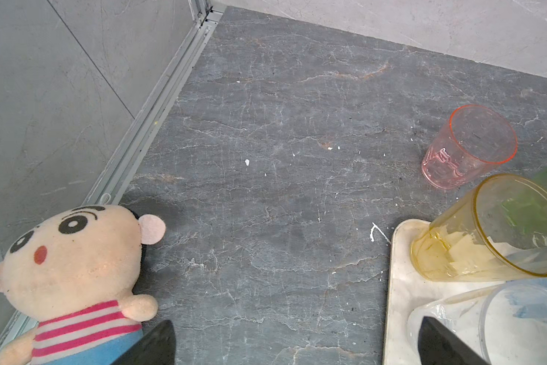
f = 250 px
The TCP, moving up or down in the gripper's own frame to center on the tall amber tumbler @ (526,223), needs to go 3.8 centimetres down.
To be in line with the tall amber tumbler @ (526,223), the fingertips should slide 21.5 centimetres to the right.
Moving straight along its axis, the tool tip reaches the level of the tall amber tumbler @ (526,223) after 13.5 centimetres.
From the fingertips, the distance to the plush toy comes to 23.7 centimetres.
